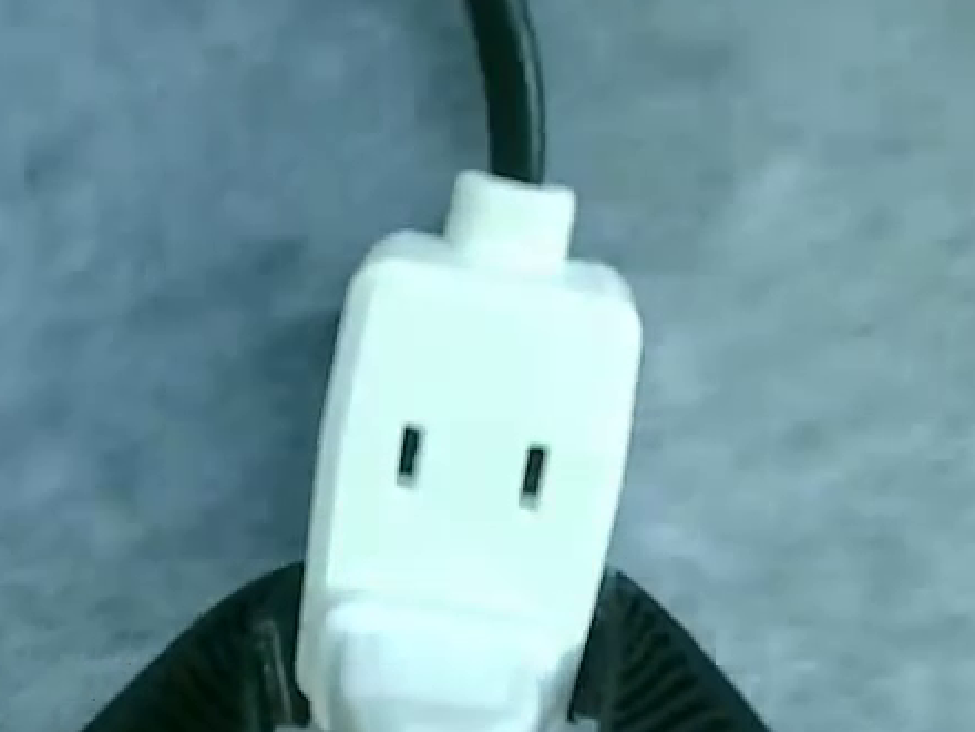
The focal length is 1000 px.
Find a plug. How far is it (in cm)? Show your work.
Location: (481, 393)
Opposite edges: (309, 539), (596, 591)
Span in pixels = sqrt((596 - 309)^2 + (591 - 539)^2) = 292 px
Real span: about 2.9 cm
Distance = focal length * real span / span in pixels = 1000 * 2.9 / 292 = 9.9 cm
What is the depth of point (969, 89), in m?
0.106
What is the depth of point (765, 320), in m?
0.113
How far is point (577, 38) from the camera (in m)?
0.103
